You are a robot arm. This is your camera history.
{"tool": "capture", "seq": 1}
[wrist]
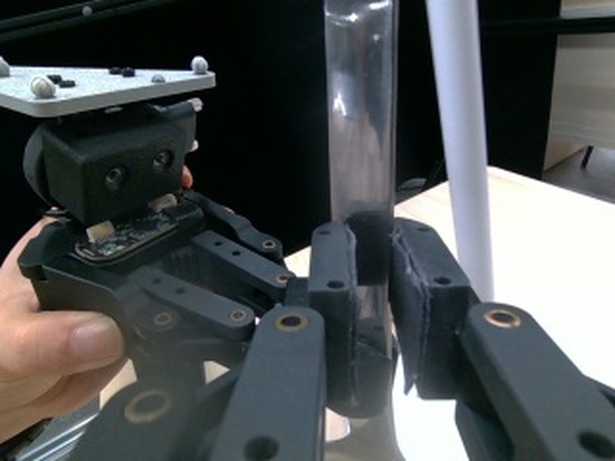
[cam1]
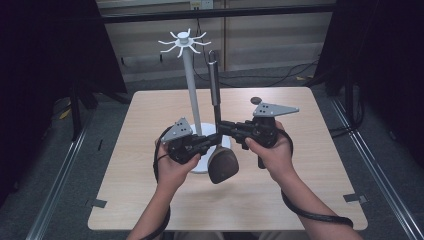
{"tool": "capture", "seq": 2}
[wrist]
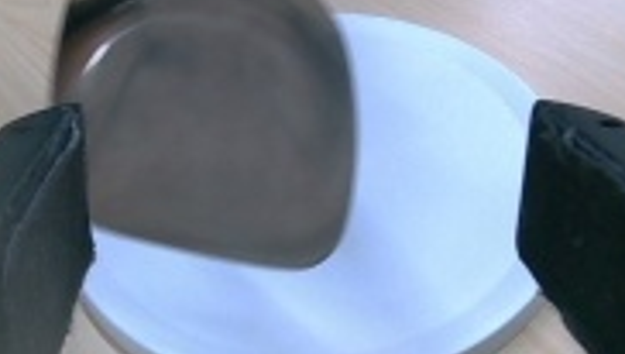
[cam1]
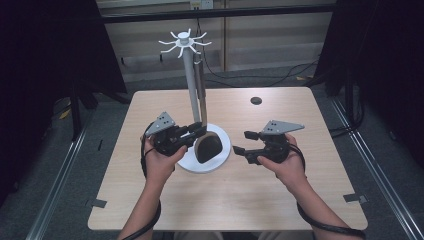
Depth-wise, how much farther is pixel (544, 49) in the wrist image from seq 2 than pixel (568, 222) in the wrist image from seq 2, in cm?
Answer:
Roughly 28.4 cm
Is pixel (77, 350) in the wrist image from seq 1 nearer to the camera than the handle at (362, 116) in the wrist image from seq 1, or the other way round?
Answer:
The handle at (362, 116) in the wrist image from seq 1
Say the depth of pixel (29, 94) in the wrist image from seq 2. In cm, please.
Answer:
Roughly 37.7 cm
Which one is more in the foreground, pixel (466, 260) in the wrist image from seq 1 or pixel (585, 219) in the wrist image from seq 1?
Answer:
Pixel (466, 260) in the wrist image from seq 1
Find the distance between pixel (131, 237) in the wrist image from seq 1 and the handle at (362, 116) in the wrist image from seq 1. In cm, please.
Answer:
Roughly 10.6 cm
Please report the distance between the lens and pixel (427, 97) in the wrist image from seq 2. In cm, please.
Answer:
Roughly 33.9 cm
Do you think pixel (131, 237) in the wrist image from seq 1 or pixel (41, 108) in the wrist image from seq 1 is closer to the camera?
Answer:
Pixel (41, 108) in the wrist image from seq 1
